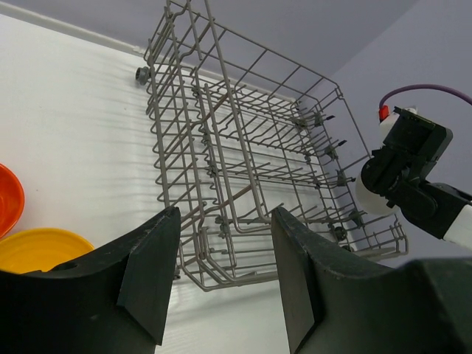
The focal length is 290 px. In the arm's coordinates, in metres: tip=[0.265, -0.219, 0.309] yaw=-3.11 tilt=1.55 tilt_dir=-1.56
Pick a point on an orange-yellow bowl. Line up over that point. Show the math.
Orange-yellow bowl: pixel (37, 248)
Going straight down, the gripper lands at: (90, 318)
Gap right in the picture ≈ -0.081 m
Gap up in the picture ≈ 0.055 m
Picture right, in the arm's axes = (cos(yaw), sin(yaw)) = (cos(-3.11), sin(-3.11)) = (-1.000, -0.032)
Picture up, in the arm's axes = (-sin(yaw), cos(yaw)) = (0.032, -1.000)
Move = gap right × picture right + gap up × picture up = -0.081 × (-1.000, -0.032) + 0.055 × (0.032, -1.000) = (0.083, -0.052) m
Target = tip + move = (0.265, -0.219) + (0.083, -0.052) = (0.348, -0.271) m
Length of the move = √(0.083² + (-0.052)²) = 0.098 m
Lined up already (within 0.02 m)? 0.098 ≥ 0.02, so no
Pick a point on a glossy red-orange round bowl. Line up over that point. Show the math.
Glossy red-orange round bowl: pixel (12, 195)
Going straight down, the gripper lands at: (90, 318)
Gap right in the picture ≈ -0.125 m
Gap up in the picture ≈ 0.105 m
Picture right, in the arm's axes = (cos(yaw), sin(yaw)) = (cos(-3.11), sin(-3.11)) = (-1.000, -0.032)
Picture up, in the arm's axes = (-sin(yaw), cos(yaw)) = (0.032, -1.000)
Move = gap right × picture right + gap up × picture up = -0.125 × (-1.000, -0.032) + 0.105 × (0.032, -1.000) = (0.128, -0.101) m
Target = tip + move = (0.265, -0.219) + (0.128, -0.101) = (0.393, -0.320) m
Length of the move = √(0.128² + (-0.101)²) = 0.163 m
Lined up already (within 0.02 m)? 0.163 ≥ 0.02, so no
